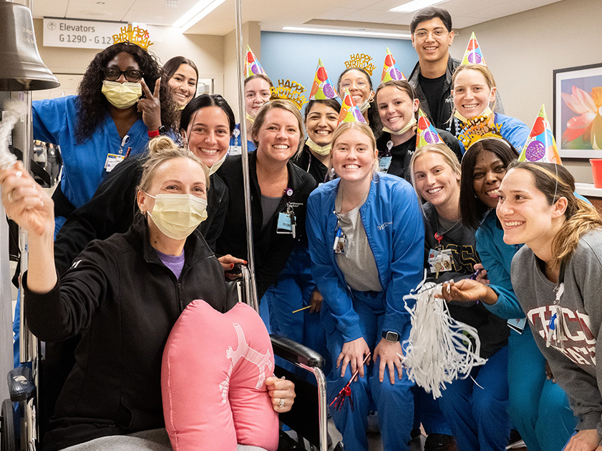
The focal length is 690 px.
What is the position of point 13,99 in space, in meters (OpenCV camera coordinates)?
(-0.83, -0.36, 2.03)

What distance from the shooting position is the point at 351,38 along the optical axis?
33.1 feet

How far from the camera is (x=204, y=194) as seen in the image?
203 centimetres

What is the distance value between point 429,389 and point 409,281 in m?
0.43

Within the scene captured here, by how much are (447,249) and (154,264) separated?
1332 millimetres

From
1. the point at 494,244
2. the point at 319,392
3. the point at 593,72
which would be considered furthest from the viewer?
the point at 593,72

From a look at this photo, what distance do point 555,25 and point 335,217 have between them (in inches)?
245

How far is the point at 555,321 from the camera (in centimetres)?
196

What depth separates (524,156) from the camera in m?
2.48

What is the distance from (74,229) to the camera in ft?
7.44

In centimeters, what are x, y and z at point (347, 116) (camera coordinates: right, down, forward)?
(20, -48, 301)

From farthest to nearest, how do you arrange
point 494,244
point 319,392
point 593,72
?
1. point 593,72
2. point 494,244
3. point 319,392

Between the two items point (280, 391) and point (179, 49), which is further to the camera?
point (179, 49)

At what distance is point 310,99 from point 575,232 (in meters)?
2.00

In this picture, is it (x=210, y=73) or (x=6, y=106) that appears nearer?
(x=6, y=106)

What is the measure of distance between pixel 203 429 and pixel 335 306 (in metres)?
1.12

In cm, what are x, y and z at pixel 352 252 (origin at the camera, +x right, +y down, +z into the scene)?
(21, 11, 281)

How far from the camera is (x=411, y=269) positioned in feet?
9.09

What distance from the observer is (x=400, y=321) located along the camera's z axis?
2774mm

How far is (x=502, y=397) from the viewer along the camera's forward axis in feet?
8.72

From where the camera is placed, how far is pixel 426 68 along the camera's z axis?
12.5 ft

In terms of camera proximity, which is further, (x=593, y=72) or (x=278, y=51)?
(x=278, y=51)

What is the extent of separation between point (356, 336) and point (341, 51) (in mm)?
7910
